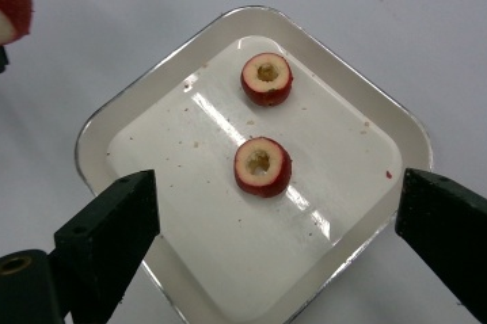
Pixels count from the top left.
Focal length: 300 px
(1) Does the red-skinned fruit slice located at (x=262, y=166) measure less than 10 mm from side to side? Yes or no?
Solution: no
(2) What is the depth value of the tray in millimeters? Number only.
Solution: 152
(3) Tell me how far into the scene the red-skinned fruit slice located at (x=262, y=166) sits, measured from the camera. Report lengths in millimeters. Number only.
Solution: 152
